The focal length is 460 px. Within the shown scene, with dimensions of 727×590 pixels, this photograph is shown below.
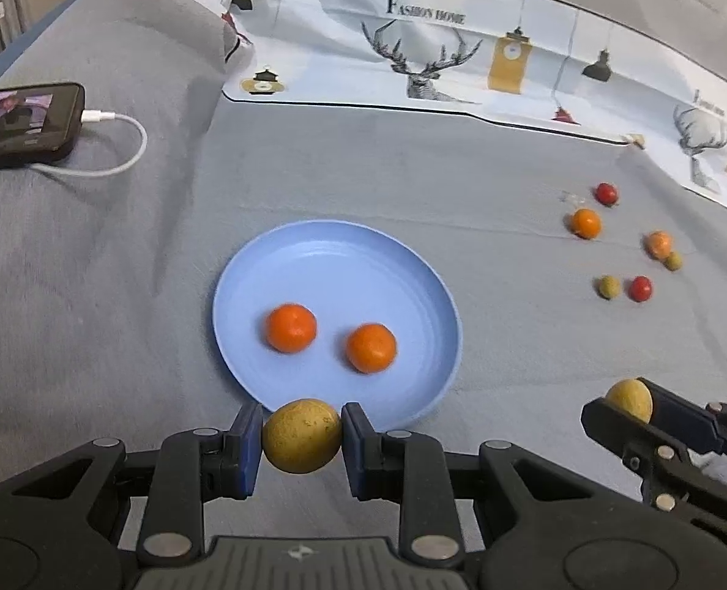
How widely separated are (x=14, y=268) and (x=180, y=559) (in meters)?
0.21

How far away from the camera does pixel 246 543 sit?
2.30 inches

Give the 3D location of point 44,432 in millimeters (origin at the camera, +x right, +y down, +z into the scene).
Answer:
(-152, 67, 174)

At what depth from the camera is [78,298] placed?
227 mm

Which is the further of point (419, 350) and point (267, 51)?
point (267, 51)

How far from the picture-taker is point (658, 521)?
0.197 ft

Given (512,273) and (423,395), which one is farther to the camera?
(512,273)

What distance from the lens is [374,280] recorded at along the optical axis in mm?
401

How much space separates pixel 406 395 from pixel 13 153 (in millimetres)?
320

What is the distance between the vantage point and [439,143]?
0.56m

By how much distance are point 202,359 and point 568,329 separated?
349 mm

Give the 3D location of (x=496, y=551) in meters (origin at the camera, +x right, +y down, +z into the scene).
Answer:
(0.021, 0.038, 0.058)

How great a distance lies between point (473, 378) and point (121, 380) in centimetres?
27.6

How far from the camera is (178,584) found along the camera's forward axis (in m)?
0.05

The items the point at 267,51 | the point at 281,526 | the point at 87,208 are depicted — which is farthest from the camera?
the point at 267,51

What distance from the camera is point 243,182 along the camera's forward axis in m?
0.45

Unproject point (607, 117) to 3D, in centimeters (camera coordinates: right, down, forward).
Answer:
(45.4, -31.9, 70.0)

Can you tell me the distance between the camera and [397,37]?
61.1cm

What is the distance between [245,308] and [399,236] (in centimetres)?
18.0

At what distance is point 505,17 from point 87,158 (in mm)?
637

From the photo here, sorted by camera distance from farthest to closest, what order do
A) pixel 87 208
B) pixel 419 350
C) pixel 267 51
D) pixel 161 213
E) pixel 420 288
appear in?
1. pixel 267 51
2. pixel 420 288
3. pixel 419 350
4. pixel 161 213
5. pixel 87 208

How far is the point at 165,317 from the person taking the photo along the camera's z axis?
1.026ft

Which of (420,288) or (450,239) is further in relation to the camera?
(450,239)
